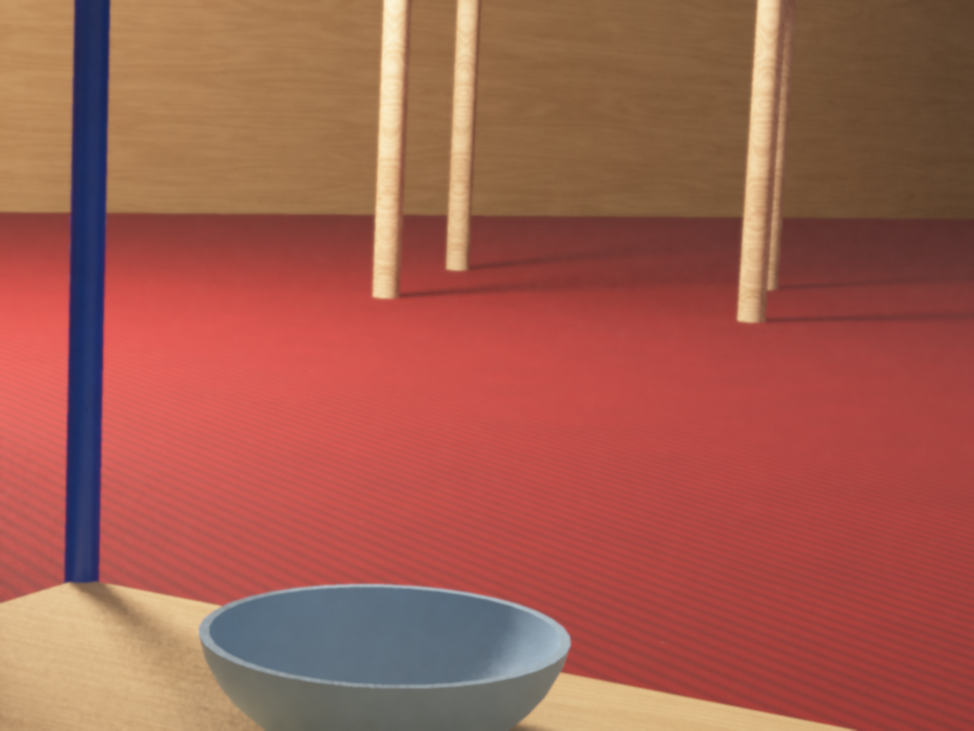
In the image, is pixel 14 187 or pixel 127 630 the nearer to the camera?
pixel 127 630

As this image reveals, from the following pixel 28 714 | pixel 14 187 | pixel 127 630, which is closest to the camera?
pixel 28 714

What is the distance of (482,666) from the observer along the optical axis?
1.957 feet

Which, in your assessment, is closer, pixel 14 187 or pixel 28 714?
pixel 28 714

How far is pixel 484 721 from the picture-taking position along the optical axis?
1.726ft

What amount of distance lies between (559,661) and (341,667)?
8.8 cm

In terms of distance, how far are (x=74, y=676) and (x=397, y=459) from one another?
0.487 m

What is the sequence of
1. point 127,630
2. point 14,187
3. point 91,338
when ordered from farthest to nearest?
point 14,187 → point 91,338 → point 127,630

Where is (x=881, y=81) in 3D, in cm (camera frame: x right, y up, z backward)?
(84.5, 60.8, -407.0)

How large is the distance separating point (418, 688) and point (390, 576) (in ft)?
1.025

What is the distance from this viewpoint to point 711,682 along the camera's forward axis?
690 millimetres

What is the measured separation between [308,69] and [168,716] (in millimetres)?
2782

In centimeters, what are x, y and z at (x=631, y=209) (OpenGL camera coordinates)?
(28.3, 30.5, -373.0)

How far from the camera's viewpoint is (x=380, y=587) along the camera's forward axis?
615mm

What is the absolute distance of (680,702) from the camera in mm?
615

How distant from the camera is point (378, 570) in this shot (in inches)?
32.71

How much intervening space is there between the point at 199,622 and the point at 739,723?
7.96 inches

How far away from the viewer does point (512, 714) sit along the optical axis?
1.749 ft

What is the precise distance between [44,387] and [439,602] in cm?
73.5

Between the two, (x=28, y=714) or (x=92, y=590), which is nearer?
(x=28, y=714)

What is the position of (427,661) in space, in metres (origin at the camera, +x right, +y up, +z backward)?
(-0.019, -0.094, -0.605)

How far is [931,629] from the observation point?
777 mm

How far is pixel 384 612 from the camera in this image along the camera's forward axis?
0.614 metres
